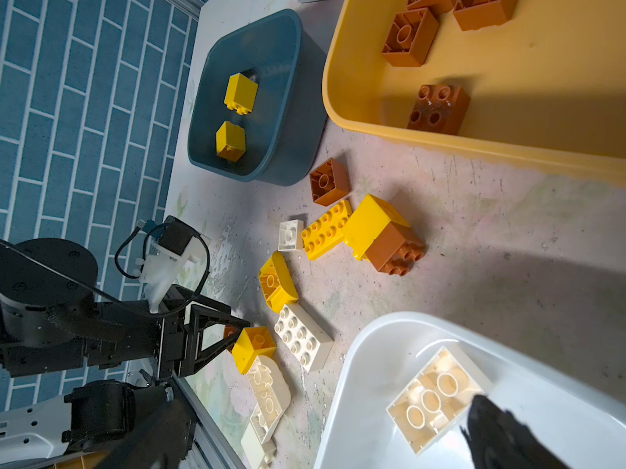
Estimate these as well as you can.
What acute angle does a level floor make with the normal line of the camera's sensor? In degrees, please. 43
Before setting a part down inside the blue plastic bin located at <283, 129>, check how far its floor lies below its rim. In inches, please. 2.5
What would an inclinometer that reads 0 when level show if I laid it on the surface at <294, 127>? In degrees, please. 81
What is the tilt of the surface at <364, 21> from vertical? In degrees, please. 8
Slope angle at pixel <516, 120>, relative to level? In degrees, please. 2
